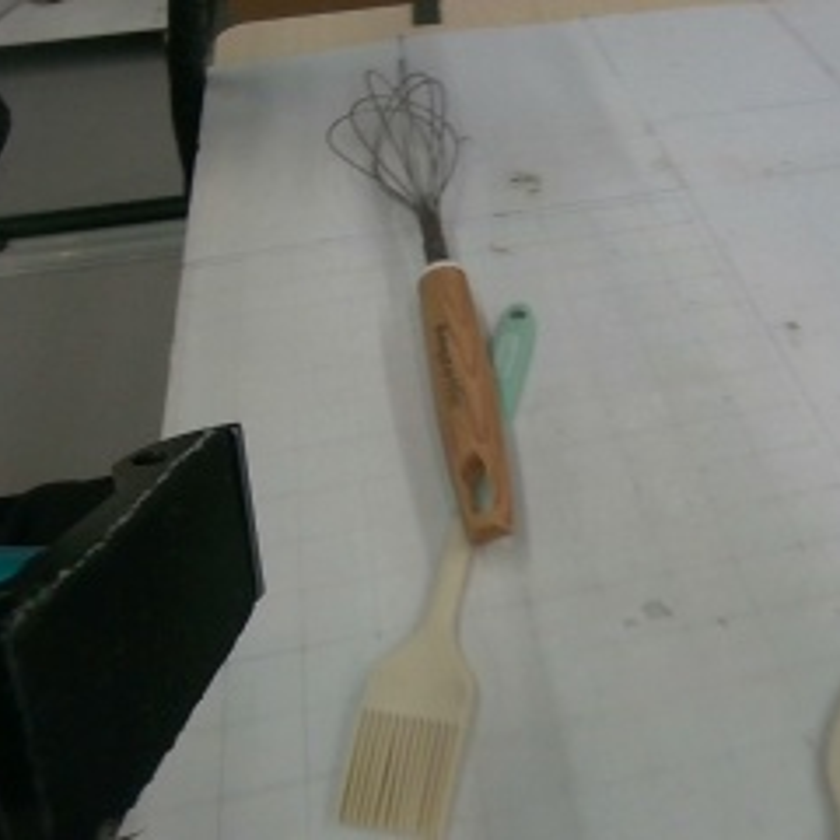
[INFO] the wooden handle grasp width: 0.8 inches
